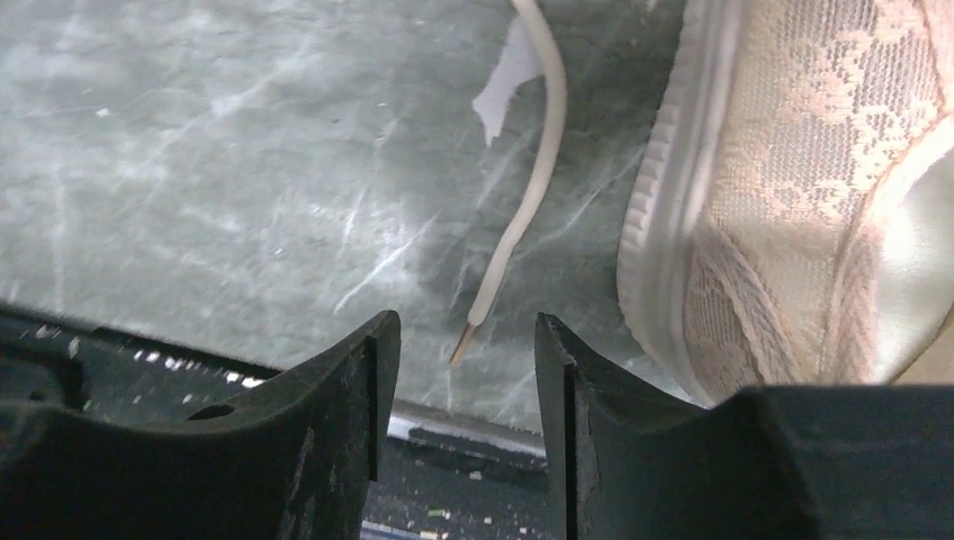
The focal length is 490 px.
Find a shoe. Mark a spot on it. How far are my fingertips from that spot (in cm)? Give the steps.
Where the fingertips would meet: at (466, 329), depth: about 14.9 cm
Shoe: at (803, 129), depth: about 9.1 cm
Forward = object depth - fingertip depth = 9.1 - 14.9 = -5.8 cm
Right of the fingertips: about 6.6 cm
Down from the fingertips: about -4.5 cm
Distance = sqrt(forward^2 + right^2 + down^2) = sqrt((-5.8)^2 + 6.6^2 + (-4.5)^2) = 9.9 cm
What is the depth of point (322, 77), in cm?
14.9
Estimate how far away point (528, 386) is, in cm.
18.3
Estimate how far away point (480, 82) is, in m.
0.147
